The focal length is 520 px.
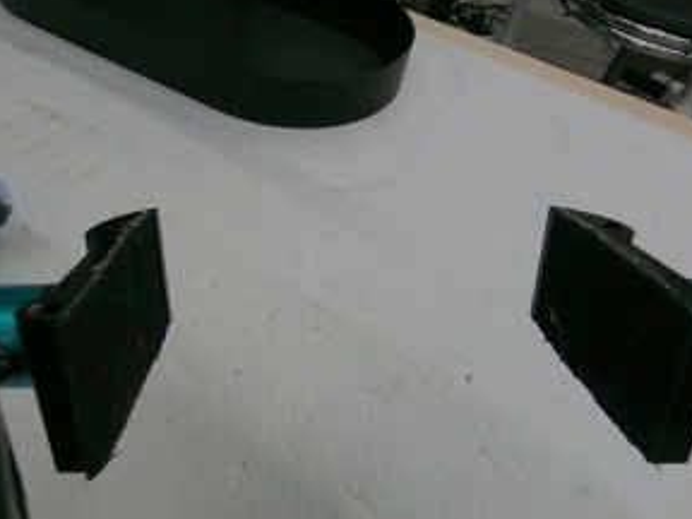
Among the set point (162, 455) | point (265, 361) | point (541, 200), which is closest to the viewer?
point (162, 455)

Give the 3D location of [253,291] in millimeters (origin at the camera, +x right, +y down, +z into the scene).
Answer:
(-37, 13, 208)

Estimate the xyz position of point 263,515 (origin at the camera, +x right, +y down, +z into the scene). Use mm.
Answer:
(-25, 77, 153)

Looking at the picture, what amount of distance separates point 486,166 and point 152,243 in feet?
0.740

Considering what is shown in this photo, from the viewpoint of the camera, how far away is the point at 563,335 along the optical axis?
10.3 centimetres

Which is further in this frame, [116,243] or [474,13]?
[474,13]

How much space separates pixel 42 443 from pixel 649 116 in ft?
1.377

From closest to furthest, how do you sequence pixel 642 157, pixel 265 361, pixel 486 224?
pixel 265 361, pixel 486 224, pixel 642 157

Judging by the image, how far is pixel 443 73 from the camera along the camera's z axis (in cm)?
35.7

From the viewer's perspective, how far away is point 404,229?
24.8cm

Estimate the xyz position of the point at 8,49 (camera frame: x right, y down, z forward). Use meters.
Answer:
(-0.196, -0.122, 0.290)

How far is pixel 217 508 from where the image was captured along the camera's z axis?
15.2cm

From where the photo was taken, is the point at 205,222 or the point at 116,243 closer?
the point at 116,243

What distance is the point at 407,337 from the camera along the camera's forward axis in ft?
0.678

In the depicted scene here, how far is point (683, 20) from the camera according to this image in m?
0.864

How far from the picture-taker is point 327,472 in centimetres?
16.6

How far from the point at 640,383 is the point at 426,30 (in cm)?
40.2

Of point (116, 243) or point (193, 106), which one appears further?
point (193, 106)

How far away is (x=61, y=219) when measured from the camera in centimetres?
21.4

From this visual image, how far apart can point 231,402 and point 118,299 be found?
0.324 feet

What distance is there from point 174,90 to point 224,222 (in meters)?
0.109

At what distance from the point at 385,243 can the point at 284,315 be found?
0.062m

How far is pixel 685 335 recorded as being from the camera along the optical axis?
7.5cm
